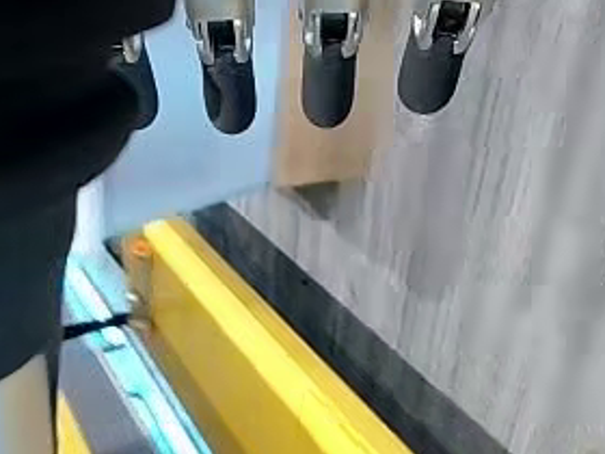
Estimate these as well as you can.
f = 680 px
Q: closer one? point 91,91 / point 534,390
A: point 91,91
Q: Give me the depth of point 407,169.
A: 33.7 in
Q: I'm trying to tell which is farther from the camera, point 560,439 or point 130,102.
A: point 560,439
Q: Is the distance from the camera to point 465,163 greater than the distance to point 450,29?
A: yes
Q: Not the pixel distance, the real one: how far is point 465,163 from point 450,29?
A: 25.3 in
